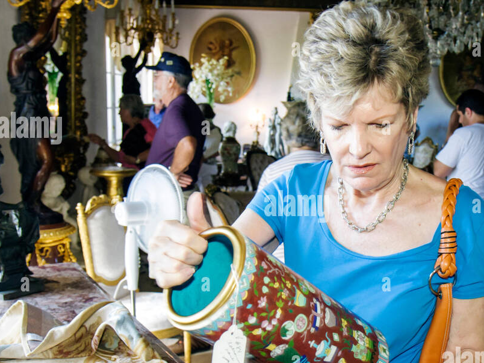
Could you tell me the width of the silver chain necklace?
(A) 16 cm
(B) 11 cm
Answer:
B
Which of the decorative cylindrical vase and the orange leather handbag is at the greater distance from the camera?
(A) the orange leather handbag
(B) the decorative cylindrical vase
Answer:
A
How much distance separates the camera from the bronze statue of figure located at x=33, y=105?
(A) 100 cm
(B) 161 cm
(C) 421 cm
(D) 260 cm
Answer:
D
